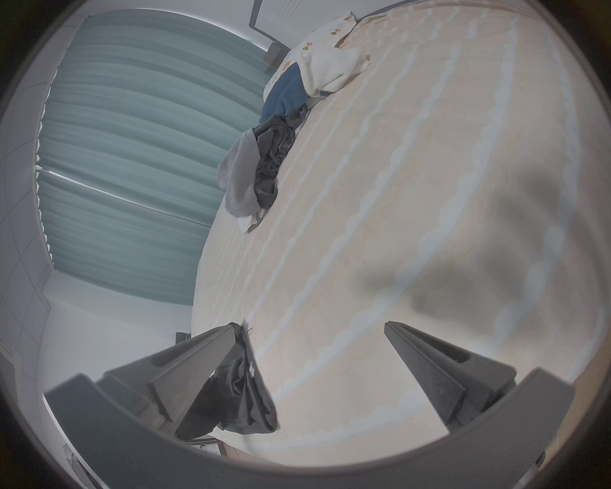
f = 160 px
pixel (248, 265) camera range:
0.372m
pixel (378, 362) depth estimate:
0.109m
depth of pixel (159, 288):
1.867m
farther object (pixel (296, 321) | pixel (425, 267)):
pixel (296, 321)
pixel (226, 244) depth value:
0.633m
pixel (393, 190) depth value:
0.141m
